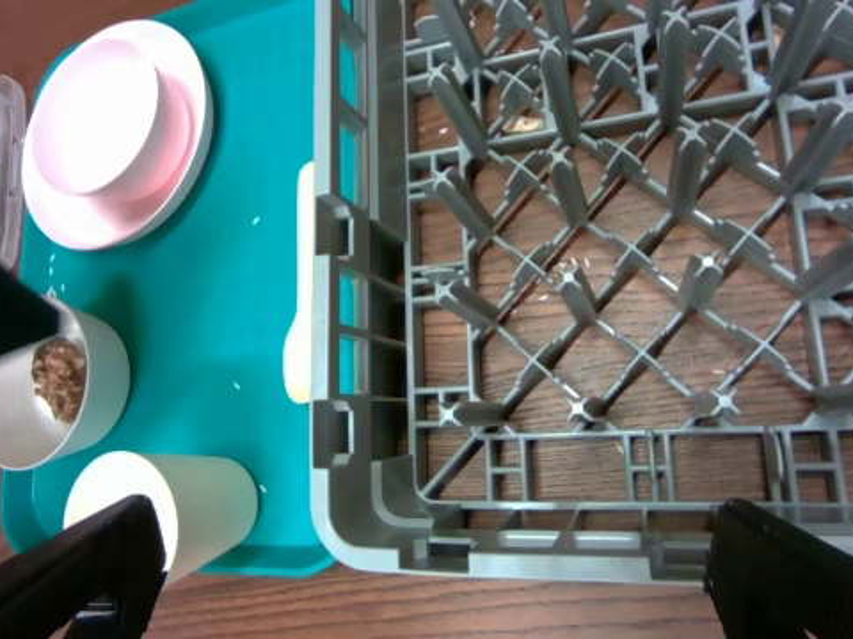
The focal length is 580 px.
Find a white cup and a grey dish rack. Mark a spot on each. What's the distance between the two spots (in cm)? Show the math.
White cup: pixel (199, 489), depth ≈ 31.9 cm
Grey dish rack: pixel (827, 70), depth ≈ 29.4 cm
Difference across the image ≈ 40.0 cm
Depth difference = 31.9 - 29.4 = 2.5 cm
Total distance = √(difference across the image² + depth difference²) = √(40.0² + 2.5²) = 40.1 cm
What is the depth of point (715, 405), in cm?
26.4
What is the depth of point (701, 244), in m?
0.303
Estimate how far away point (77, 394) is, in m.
0.410
